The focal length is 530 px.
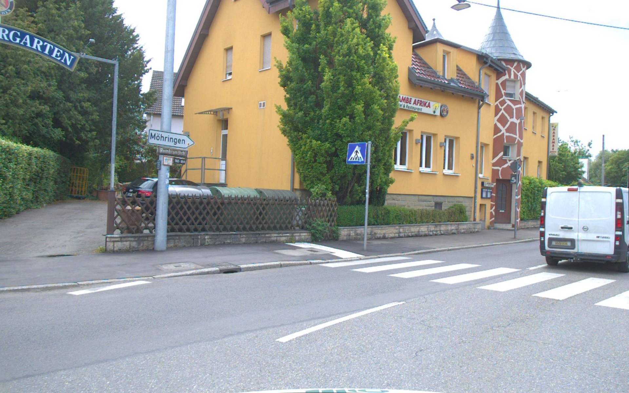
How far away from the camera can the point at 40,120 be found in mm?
22045

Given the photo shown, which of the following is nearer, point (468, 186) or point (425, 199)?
point (425, 199)

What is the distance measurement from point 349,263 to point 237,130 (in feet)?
34.3

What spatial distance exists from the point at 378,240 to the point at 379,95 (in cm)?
471

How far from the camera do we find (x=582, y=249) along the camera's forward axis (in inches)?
477

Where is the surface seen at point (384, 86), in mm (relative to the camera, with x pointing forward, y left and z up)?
(16823, -2074, 3240)

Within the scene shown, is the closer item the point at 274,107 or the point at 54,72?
the point at 274,107

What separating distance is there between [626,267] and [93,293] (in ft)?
36.7

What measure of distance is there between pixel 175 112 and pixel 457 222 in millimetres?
33378

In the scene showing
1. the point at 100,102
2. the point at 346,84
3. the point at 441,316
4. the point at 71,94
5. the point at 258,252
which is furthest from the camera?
the point at 100,102

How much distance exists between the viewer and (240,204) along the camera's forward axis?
45.9 ft

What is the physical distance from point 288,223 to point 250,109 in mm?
7099

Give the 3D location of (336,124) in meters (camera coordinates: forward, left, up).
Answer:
(16.19, -0.52, 2.02)

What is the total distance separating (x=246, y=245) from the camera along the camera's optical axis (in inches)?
541

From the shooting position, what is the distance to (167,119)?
48454 mm

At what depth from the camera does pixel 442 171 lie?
2302 cm

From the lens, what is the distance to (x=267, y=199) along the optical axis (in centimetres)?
1506

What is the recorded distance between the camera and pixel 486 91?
84.6 ft

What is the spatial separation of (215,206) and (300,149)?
442 cm

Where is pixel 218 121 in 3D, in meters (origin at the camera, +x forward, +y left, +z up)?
(22.89, 4.38, 2.97)

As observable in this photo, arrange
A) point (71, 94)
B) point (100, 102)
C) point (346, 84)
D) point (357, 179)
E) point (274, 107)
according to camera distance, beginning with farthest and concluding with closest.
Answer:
point (100, 102) → point (71, 94) → point (274, 107) → point (357, 179) → point (346, 84)

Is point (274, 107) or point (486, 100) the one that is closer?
point (274, 107)

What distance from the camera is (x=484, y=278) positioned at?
10900 mm
